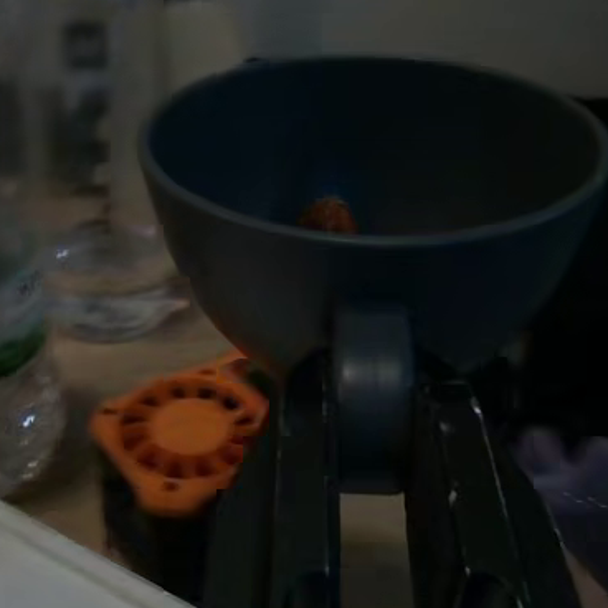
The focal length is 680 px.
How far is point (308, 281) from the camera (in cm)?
10.8
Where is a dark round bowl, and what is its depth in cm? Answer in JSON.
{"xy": [471, 172], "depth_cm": 17.9}
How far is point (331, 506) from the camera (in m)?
0.075
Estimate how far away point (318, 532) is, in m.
0.070
